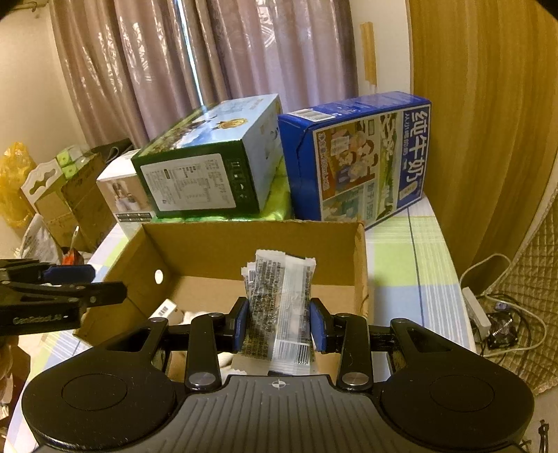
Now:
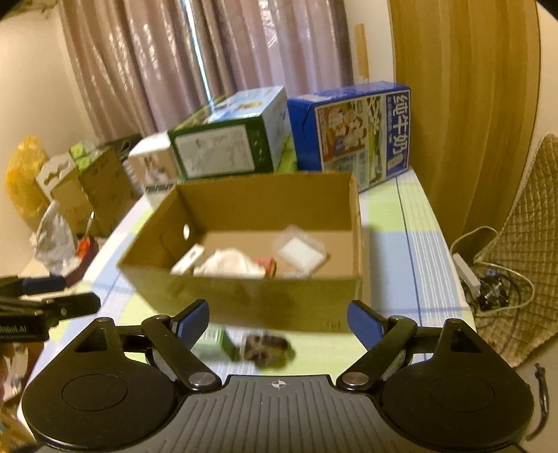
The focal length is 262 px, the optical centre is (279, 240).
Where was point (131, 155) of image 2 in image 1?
[99, 180]
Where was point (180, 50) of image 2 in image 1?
[171, 50]
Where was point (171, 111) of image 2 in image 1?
[161, 115]
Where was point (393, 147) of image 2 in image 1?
[407, 174]
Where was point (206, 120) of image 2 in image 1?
[176, 143]
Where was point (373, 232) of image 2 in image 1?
[379, 286]
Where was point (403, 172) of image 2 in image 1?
[416, 201]
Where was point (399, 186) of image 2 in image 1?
[412, 221]
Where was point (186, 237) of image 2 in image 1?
[158, 282]
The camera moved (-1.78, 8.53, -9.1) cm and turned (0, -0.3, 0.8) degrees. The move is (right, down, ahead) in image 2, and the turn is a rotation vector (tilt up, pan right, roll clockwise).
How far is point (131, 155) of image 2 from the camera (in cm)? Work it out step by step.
Same point in image 1: (99, 180)
Lens distortion: too large to triangulate
Estimated depth ≈ 53.2 cm
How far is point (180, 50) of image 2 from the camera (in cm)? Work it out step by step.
Same point in image 1: (171, 50)
Lens distortion: too large to triangulate
Estimated depth ≈ 111.9 cm
